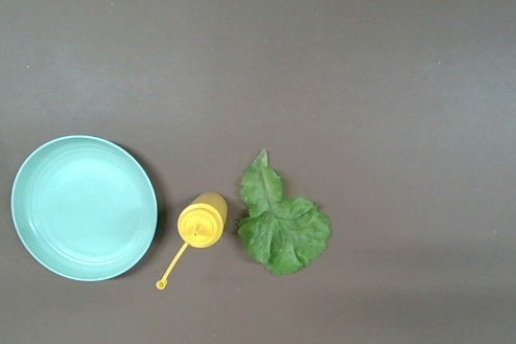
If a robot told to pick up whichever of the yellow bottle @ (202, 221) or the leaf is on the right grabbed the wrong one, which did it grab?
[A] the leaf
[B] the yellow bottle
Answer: [B] the yellow bottle
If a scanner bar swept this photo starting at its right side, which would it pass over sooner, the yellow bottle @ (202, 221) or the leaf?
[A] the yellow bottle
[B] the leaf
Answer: [B] the leaf
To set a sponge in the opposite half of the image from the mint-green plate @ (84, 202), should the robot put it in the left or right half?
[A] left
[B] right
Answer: [B] right
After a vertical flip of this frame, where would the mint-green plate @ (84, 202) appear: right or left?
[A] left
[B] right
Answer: [A] left
